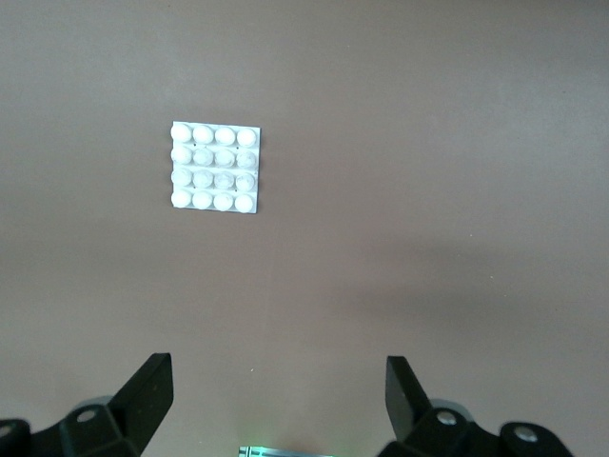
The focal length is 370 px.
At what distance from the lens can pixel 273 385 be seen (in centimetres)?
64.3

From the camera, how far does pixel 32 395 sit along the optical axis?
65.3cm

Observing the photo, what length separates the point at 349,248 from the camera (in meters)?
0.584

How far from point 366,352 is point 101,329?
0.454 meters

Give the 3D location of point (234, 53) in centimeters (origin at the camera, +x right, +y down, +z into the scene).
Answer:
(-10.2, -24.9, 51.8)

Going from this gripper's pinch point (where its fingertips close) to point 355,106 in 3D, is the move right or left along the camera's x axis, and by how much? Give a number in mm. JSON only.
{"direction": "right", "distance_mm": 81}

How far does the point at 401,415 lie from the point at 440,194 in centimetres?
47.9

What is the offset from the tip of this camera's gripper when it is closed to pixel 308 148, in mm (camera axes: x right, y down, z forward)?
(14, -182, 384)

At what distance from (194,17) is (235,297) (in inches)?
16.51

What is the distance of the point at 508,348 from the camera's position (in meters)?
0.622

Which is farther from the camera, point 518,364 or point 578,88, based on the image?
point 518,364

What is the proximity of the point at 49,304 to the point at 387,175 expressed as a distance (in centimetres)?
59.4

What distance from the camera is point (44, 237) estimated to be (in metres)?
0.583

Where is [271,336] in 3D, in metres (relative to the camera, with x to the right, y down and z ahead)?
(-0.060, 0.180, 0.621)

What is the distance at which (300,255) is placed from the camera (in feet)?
1.927

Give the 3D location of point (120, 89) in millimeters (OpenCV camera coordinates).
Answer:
(-271, -205, 530)

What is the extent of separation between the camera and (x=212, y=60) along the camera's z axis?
520mm

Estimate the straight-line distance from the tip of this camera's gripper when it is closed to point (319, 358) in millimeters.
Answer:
494

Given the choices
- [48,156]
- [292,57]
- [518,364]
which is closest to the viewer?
[292,57]

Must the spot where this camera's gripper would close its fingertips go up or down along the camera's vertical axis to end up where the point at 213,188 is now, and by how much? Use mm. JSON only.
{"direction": "up", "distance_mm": 122}

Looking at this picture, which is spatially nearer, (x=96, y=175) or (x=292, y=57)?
(x=292, y=57)

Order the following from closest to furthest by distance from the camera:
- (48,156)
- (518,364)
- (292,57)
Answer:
(292,57), (48,156), (518,364)

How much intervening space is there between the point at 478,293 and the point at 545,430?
0.543 metres

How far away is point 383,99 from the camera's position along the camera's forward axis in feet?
1.740

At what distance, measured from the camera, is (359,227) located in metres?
0.575

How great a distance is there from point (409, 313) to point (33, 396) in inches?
26.76

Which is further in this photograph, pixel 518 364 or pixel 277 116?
pixel 518 364
